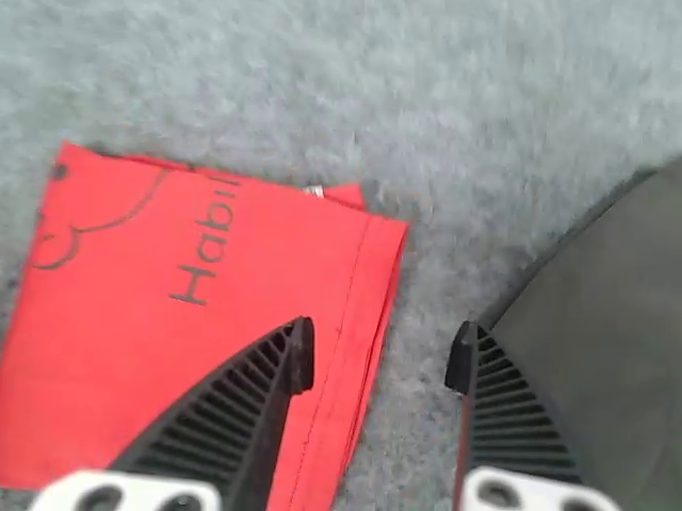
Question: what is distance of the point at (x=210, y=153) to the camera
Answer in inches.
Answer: roughly 10 inches

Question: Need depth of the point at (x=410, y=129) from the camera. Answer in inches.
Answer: roughly 11 inches

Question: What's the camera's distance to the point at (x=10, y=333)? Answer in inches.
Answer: roughly 9 inches

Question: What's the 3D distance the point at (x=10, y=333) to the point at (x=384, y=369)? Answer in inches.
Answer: roughly 7 inches

